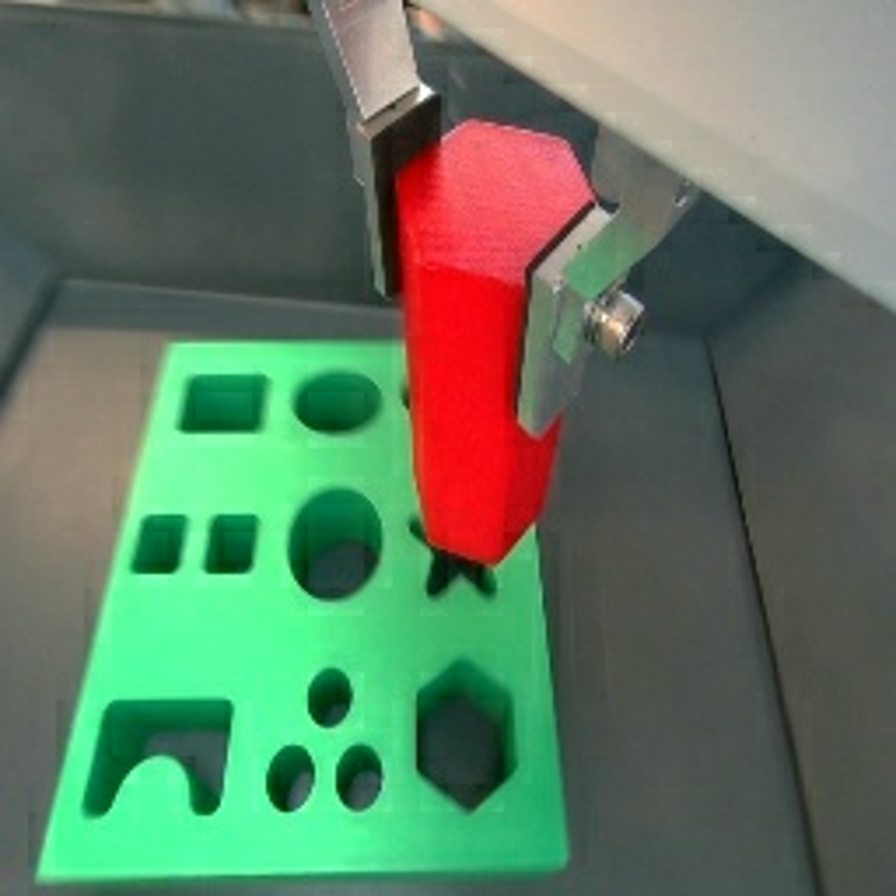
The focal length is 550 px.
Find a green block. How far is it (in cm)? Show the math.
Pixel: (278, 687)
Opposite edges: (102, 613), (539, 606)
Apparent size = √((539 - 102)² + (613 - 606)²) = 437 px
Real size ≈ 22.4 cm
Distance = focal length × real size / apparent size = 550 × 22.4 / 437 = 28.2 cm
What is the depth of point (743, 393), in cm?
39.2
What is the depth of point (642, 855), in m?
0.281
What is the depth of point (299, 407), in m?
0.344
